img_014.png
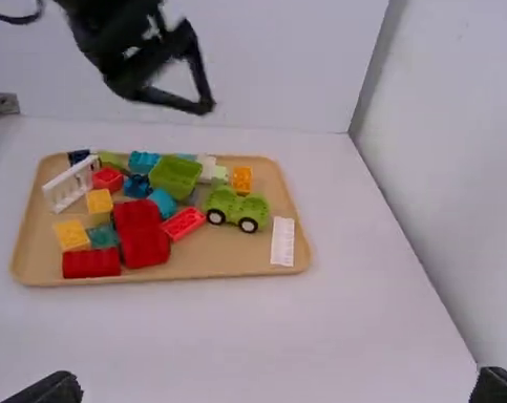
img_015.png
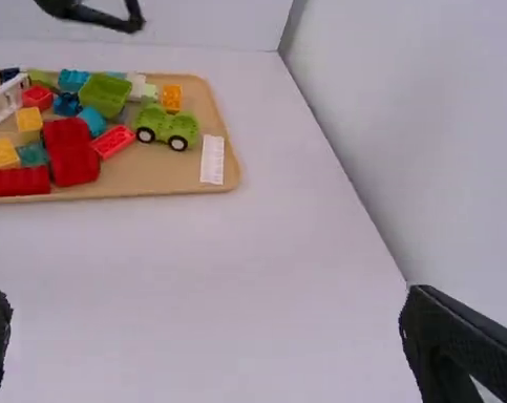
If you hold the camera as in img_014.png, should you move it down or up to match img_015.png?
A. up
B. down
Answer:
B
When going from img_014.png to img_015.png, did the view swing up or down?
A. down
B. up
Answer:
A
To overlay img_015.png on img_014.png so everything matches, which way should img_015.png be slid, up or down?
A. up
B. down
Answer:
B
